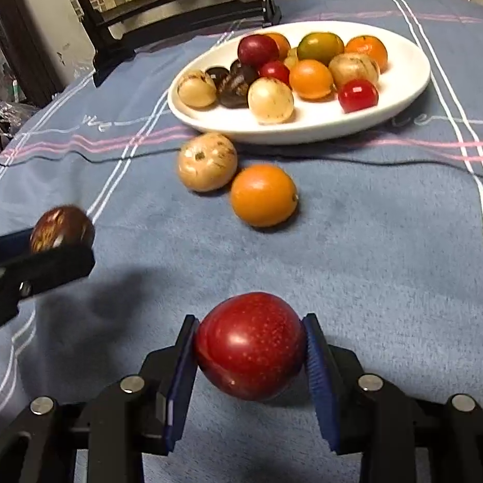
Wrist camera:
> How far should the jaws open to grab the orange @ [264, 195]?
3.9 cm
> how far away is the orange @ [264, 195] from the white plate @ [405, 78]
19.3 cm
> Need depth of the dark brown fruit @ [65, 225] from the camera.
13.5 cm
